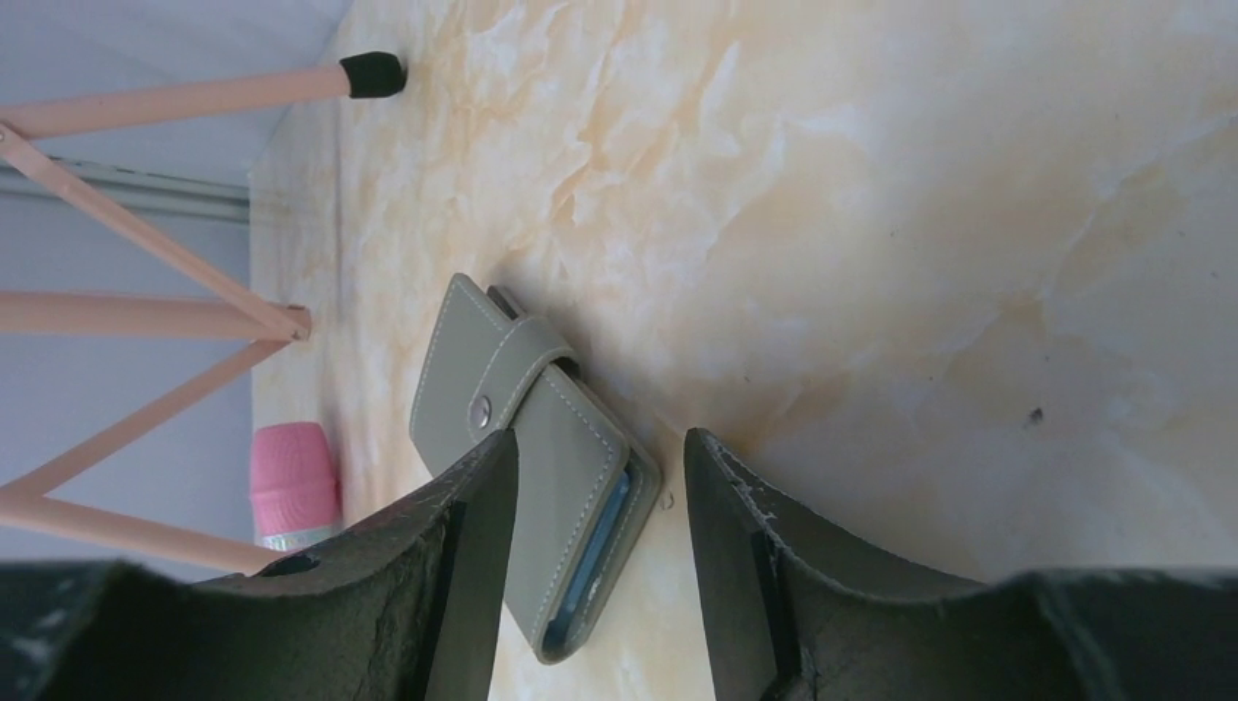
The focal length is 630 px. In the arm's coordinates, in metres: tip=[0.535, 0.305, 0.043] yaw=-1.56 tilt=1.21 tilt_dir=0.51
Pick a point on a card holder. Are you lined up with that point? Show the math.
Card holder: at (501, 371)
Where the gripper would land if lowered straight down: (618, 441)
Error right in the image ~ -0.046 m
Error up in the image ~ 0.018 m
Image right, in the arm's axes = (cos(yaw), sin(yaw)) = (cos(-1.56), sin(-1.56)) = (0.011, -1.000)
Image up, in the arm's axes = (-sin(yaw), cos(yaw)) = (1.000, 0.011)
Move = error right * image right + error up * image up = -0.046 * (0.011, -1.000) + 0.018 * (1.000, 0.011) = (0.017, 0.046) m
Goal = tip + move = (0.535, 0.305) + (0.017, 0.046) = (0.552, 0.351) m
Distance to move = sqrt(0.017**2 + 0.046**2) = 0.049 m
Lined up (within 0.02 m)? 0.049 >= 0.02, so no
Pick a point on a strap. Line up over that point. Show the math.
Strap: at (535, 346)
Where the gripper would land if lowered straight down: (618, 441)
Error right in the image ~ -0.034 m
Error up in the image ~ 0.025 m
Image right, in the arm's axes = (cos(yaw), sin(yaw)) = (cos(-1.56), sin(-1.56)) = (0.011, -1.000)
Image up, in the arm's axes = (-sin(yaw), cos(yaw)) = (1.000, 0.011)
Move = error right * image right + error up * image up = -0.034 * (0.011, -1.000) + 0.025 * (1.000, 0.011) = (0.025, 0.034) m
Goal = tip + move = (0.535, 0.305) + (0.025, 0.034) = (0.560, 0.339) m
Distance to move = sqrt(0.025**2 + 0.034**2) = 0.042 m
Already lined up (within 0.02 m)? 0.042 >= 0.02, so no
